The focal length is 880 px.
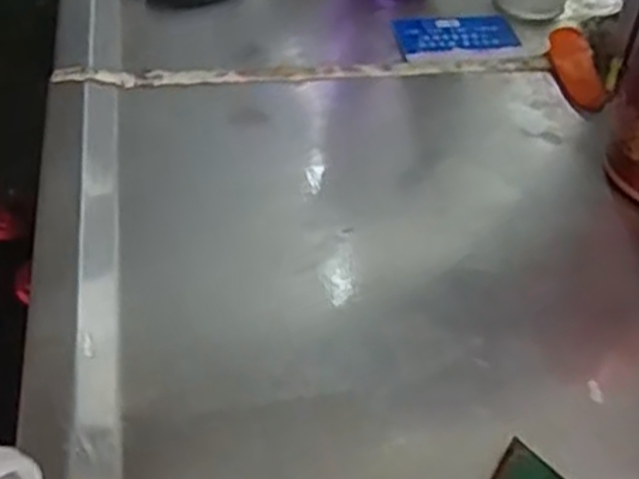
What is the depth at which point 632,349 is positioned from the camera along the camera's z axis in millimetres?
547

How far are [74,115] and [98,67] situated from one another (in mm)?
57

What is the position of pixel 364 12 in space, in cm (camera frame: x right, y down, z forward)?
(3.2, -16.7, 64.4)

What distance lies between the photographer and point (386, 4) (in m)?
0.646

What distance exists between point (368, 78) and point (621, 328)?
0.712 ft

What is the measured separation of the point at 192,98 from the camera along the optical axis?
0.565 meters

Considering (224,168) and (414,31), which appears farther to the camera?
(414,31)

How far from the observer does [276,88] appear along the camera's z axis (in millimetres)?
570

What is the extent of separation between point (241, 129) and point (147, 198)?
0.271 feet

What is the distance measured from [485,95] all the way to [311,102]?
12.2cm

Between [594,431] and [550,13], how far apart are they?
30.7 cm

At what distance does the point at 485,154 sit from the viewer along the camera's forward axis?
591 millimetres

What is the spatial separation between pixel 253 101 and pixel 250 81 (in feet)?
0.062

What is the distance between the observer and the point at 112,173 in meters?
0.491

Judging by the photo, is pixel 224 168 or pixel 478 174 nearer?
pixel 224 168

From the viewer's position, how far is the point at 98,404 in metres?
0.391

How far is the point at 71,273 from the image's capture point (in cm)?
43.2

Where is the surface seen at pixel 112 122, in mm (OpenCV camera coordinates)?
(-126, -72, 523)

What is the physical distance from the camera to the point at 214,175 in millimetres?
520

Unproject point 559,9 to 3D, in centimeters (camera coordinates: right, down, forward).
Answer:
(17.5, -17.1, 66.9)
